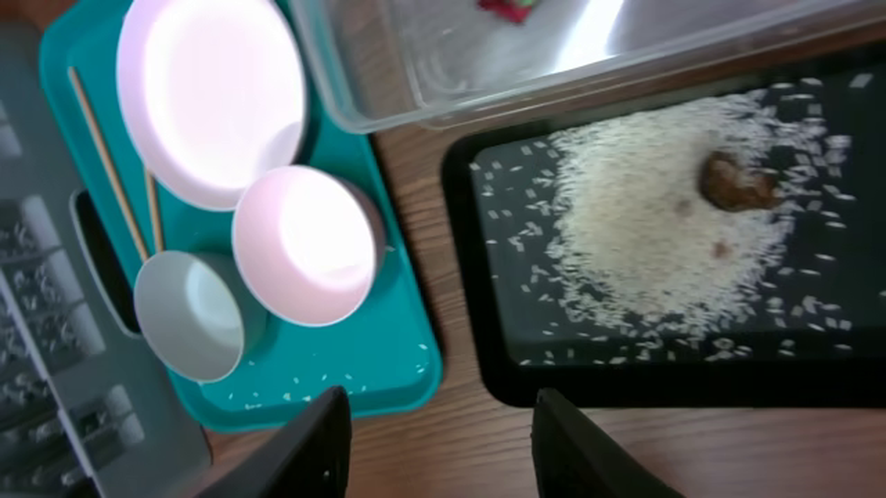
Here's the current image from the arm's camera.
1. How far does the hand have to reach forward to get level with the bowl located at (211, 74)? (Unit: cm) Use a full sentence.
Moving straight along its axis, the tool tip reaches the level of the bowl located at (211, 74) after 31.4 cm.
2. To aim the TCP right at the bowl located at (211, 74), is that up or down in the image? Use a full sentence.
In my own camera frame, to point at the bowl located at (211, 74) I have to go up.
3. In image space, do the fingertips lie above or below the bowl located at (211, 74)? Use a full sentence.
In the 2D image, the fingertips are below the bowl located at (211, 74).
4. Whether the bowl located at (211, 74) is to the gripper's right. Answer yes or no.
No
